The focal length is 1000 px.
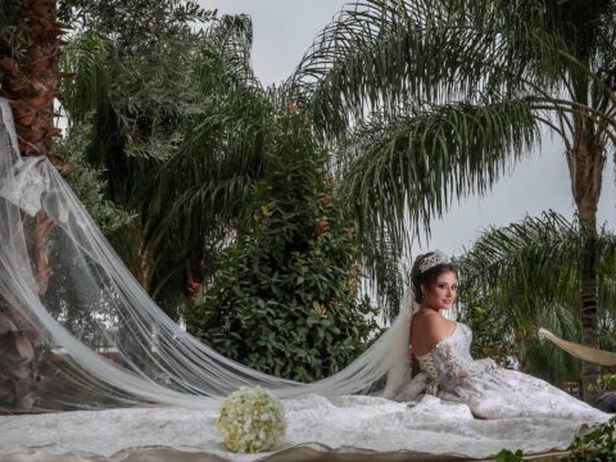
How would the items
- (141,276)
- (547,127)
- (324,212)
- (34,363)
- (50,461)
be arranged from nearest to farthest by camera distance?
(50,461), (34,363), (324,212), (547,127), (141,276)

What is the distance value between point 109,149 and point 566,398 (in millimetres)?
9243

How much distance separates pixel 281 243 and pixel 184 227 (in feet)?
18.7

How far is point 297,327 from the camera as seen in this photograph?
27.0ft

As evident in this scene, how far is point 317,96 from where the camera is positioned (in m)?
9.41

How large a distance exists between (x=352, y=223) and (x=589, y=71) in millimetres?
2935

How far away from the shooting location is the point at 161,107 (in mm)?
8655

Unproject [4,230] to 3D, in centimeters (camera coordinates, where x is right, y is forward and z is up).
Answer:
(-192, 633, 0)

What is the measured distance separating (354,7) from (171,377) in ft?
14.7

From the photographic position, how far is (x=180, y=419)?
594cm

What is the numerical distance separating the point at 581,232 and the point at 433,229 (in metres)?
2.96

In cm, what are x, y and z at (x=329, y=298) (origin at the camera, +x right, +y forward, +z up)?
(18, 836, -57)

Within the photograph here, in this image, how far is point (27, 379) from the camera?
6.43 metres

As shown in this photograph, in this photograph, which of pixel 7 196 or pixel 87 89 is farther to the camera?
pixel 87 89

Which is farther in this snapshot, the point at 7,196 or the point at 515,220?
the point at 515,220

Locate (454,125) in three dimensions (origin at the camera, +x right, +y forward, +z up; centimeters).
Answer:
(134, 906, 96)

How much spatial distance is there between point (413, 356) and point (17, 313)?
2.77 metres

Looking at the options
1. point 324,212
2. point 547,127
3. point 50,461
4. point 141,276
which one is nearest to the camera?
point 50,461

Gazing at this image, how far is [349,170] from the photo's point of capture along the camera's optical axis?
30.2 feet

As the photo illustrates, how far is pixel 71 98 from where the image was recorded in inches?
495

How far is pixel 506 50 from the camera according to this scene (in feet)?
31.3

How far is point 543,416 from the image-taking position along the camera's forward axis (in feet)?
19.5

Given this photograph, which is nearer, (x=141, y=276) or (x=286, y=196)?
(x=286, y=196)
